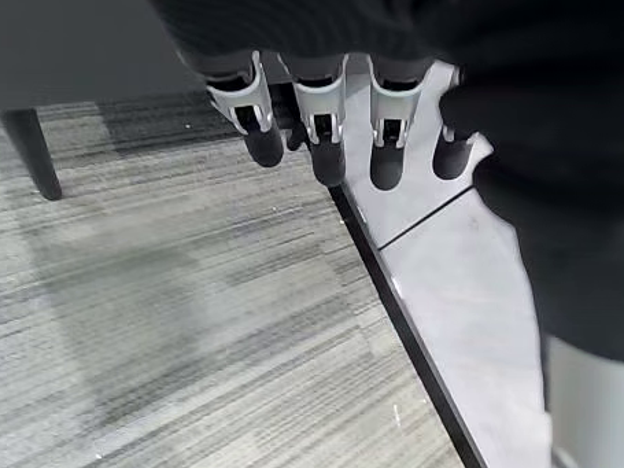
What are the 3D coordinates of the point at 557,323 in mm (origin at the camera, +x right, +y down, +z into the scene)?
(46, 17, 75)

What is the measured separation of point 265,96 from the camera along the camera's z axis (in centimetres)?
14.1

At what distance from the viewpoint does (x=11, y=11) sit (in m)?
0.313

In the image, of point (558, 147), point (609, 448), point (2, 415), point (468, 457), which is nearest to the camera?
point (558, 147)

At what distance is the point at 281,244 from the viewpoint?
0.735 metres

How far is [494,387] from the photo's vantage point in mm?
600

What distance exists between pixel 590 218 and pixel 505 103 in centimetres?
2.1

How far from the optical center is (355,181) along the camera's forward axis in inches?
30.23

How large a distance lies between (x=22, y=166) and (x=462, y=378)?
2.269ft

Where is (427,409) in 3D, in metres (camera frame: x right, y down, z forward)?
(0.207, 0.317, 0.748)

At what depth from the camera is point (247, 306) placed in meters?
0.682

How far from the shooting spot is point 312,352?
27.51 inches

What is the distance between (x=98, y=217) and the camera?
64.2 centimetres

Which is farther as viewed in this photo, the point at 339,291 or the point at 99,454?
the point at 339,291

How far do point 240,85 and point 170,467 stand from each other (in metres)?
0.592

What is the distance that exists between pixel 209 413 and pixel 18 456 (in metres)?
0.208

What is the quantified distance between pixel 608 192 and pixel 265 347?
653 millimetres

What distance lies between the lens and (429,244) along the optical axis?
645 mm

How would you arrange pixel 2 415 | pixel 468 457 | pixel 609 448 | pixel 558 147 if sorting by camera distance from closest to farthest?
pixel 558 147
pixel 609 448
pixel 2 415
pixel 468 457

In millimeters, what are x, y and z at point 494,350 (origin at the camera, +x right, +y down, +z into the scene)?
(261, 167, 584)

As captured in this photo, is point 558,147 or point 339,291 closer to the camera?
point 558,147

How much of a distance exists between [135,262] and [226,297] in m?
0.134

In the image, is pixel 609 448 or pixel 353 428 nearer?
pixel 609 448
